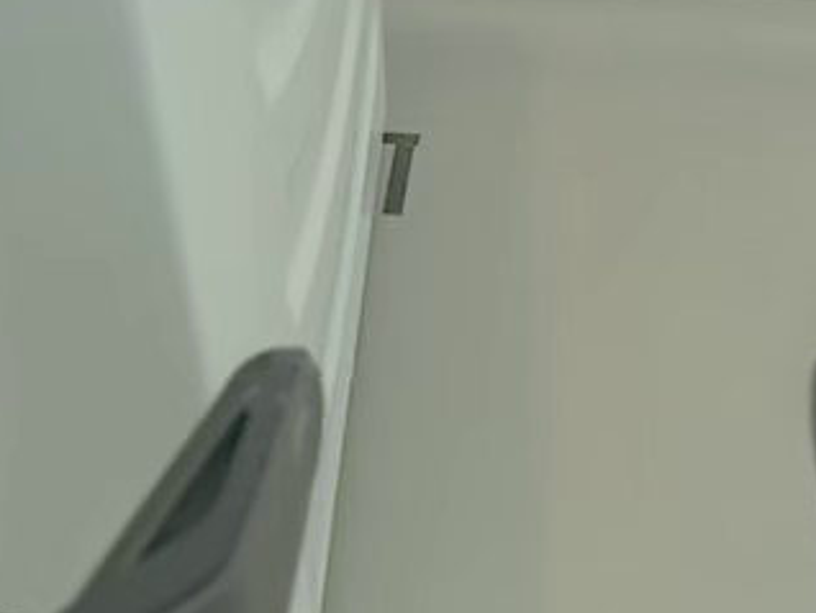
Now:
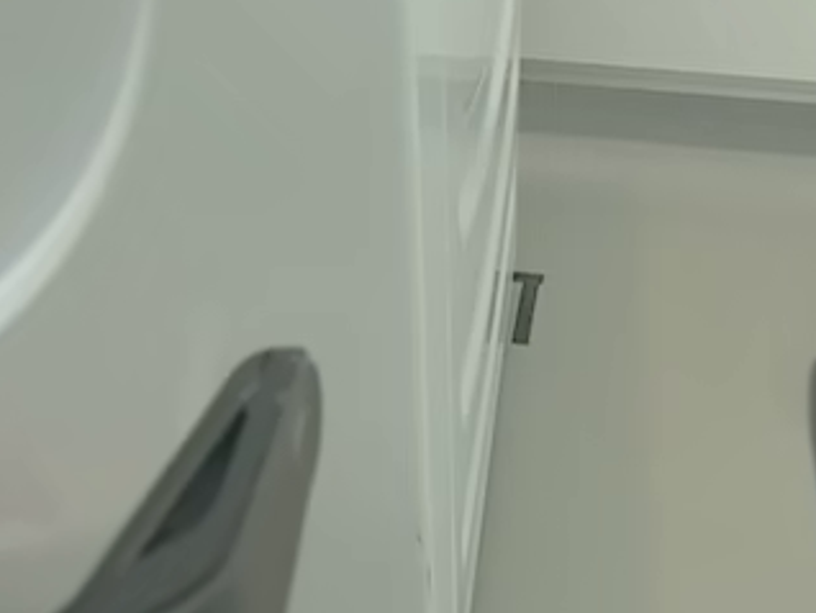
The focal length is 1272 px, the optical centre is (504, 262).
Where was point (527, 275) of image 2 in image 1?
[400, 136]
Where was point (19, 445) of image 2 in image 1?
out of view
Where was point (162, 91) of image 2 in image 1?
out of view
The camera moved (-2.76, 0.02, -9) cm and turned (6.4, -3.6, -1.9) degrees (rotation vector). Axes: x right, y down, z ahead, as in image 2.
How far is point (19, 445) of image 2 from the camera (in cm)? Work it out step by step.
Same point in image 1: out of view, so can't triangulate
Depth by eye ≈ 40.2 cm
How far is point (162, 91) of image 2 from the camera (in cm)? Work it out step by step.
Same point in image 1: out of view, so can't triangulate
Depth by eye ≈ 32.3 cm
